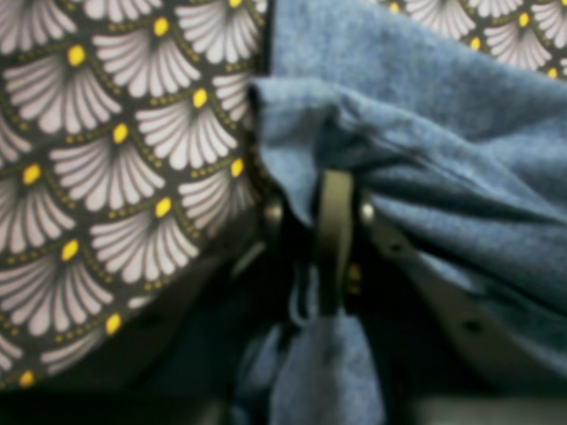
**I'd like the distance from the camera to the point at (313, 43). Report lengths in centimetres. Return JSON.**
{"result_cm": 10.8}

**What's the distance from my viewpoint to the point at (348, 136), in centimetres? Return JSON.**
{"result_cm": 10.6}

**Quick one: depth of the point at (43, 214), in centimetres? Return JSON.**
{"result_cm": 9.9}

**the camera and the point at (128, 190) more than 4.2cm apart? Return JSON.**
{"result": true}

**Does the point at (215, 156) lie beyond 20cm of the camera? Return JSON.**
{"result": false}

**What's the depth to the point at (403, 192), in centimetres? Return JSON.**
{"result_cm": 10.9}

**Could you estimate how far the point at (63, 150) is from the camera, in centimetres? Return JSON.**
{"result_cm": 10.1}

